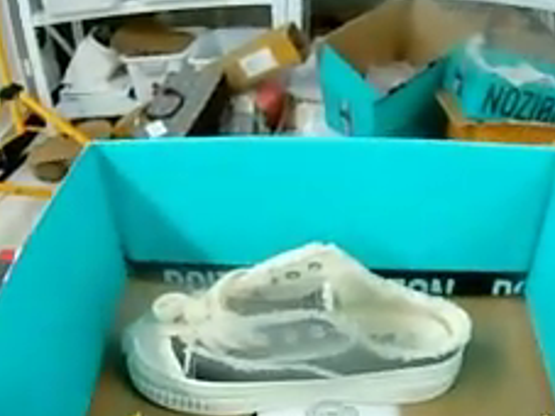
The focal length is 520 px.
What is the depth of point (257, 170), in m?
0.40
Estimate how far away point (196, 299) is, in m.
0.37
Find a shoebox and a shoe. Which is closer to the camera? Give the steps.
Shoebox: at (499, 228), depth ≈ 43.6 cm
Shoe: at (299, 329), depth ≈ 32.5 cm
Compare the depths: 32.5 < 43.6
Closer: shoe
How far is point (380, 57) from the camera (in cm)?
161.1
